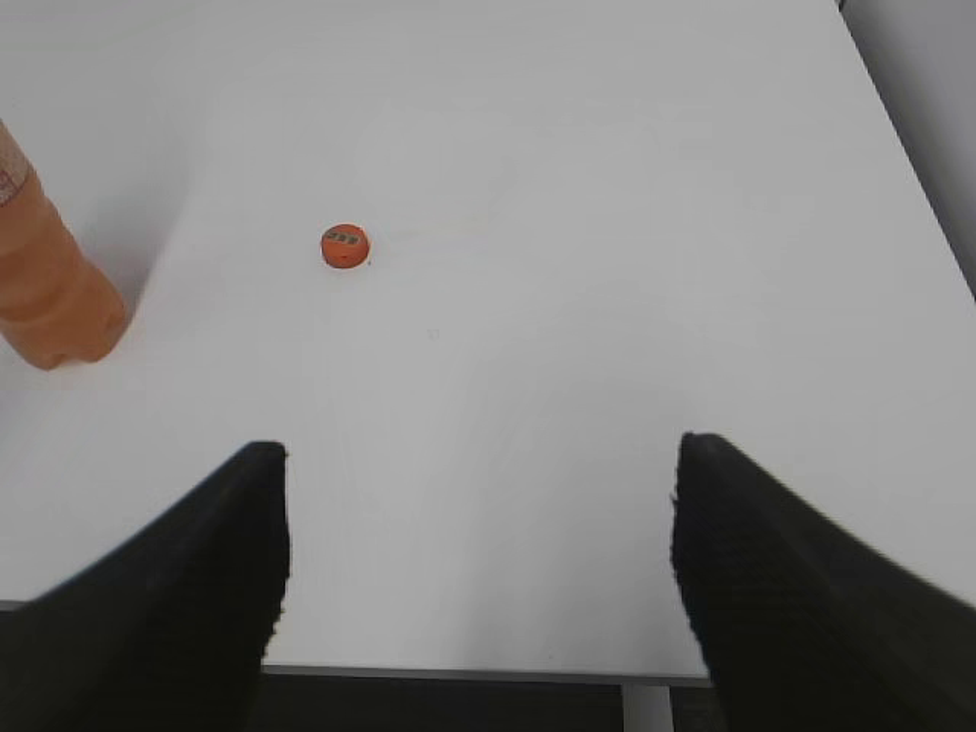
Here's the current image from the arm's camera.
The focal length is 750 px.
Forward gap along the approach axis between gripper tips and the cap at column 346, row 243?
358 millimetres

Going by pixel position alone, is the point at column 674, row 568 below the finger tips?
yes

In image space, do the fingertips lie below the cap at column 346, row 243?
yes

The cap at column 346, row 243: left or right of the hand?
left

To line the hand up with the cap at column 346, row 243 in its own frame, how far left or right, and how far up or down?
80 millimetres left and 67 millimetres down

